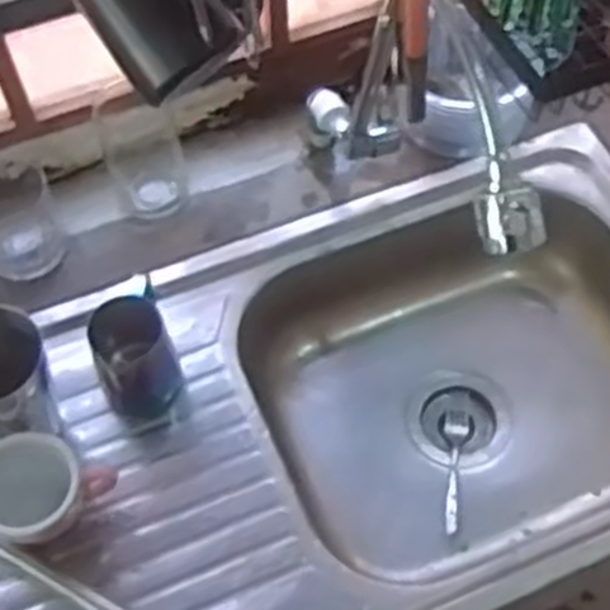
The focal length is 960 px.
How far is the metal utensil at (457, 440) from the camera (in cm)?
97.8
